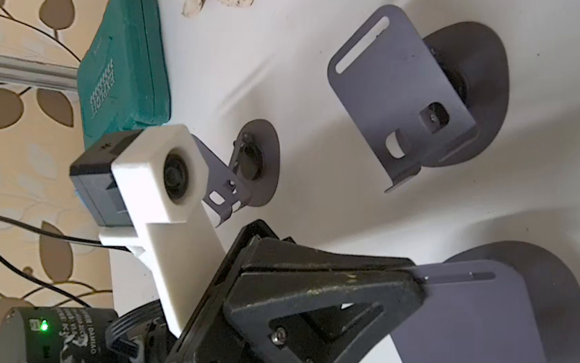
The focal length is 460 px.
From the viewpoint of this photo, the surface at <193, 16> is 566mm away.
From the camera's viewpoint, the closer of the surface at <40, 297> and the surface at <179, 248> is the surface at <179, 248>.
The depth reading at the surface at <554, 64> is 263mm.
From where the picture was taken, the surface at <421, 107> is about 266mm away.
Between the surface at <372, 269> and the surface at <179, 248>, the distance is 92mm.
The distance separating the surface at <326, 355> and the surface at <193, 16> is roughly 455mm.
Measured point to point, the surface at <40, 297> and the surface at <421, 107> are 791mm apart.
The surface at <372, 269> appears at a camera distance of 199mm.
